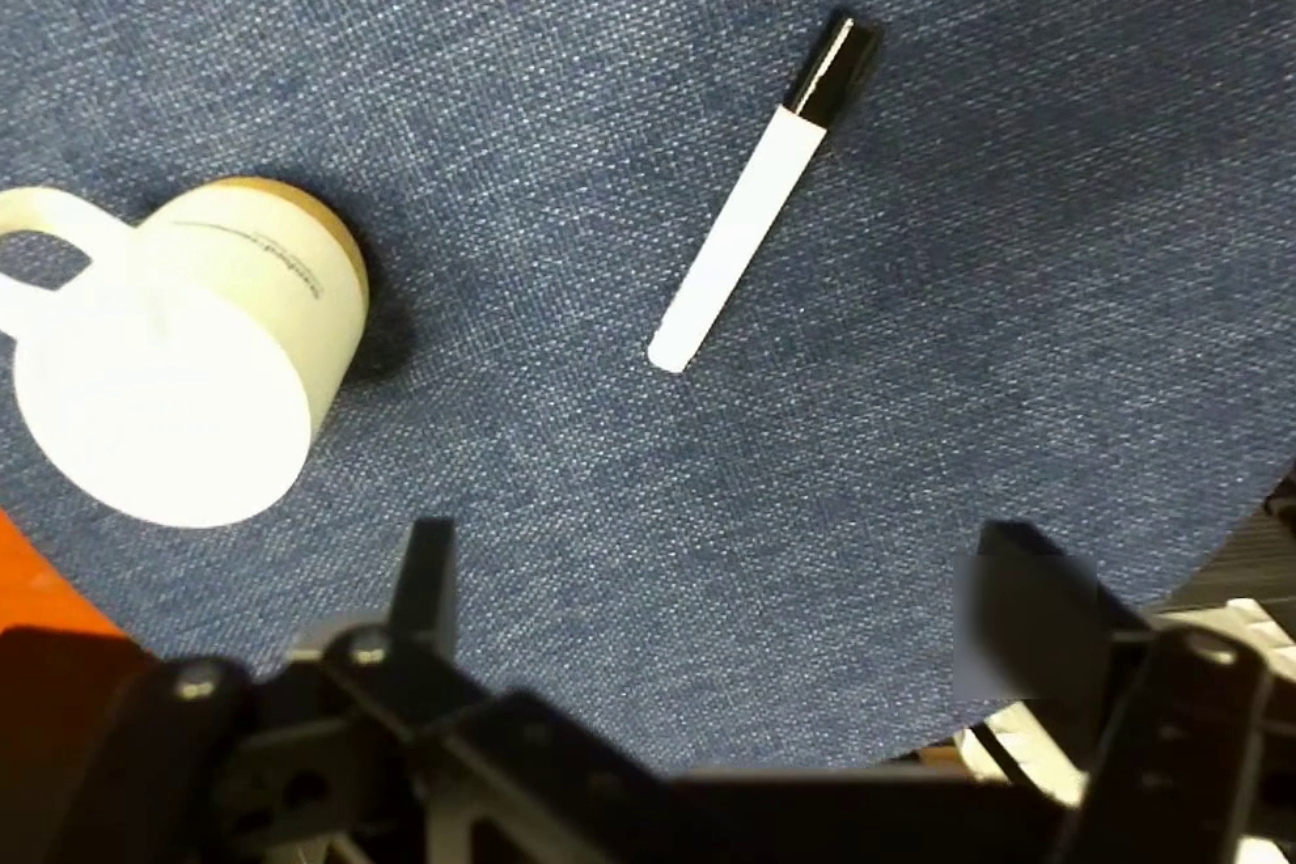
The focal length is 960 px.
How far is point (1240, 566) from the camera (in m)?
1.280
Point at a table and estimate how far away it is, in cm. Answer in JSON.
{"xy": [630, 534], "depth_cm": 44.2}
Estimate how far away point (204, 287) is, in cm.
26.8
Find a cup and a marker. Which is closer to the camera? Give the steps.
Cup: pixel (170, 352), depth ≈ 27.7 cm
Marker: pixel (758, 194), depth ≈ 33.3 cm
Comparison: 27.7 < 33.3
Answer: cup
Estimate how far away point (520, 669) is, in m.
0.500
